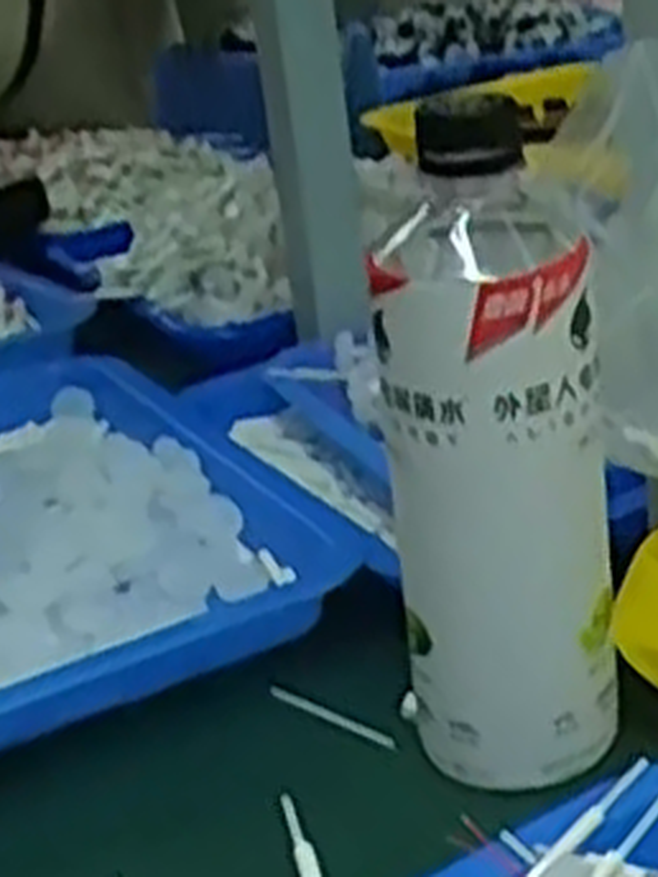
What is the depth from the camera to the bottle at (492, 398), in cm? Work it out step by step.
Opposite edges: (466, 92), (514, 792)
True span across the view ≈ 22.0 cm
Span in the image = √((514 - 466)² + (792 - 92)²) = 702 px
Focal length ≈ 1580 px
Depth = focal length · true span / span in the image = 1580 · 22.0 / 702 = 49.5 cm
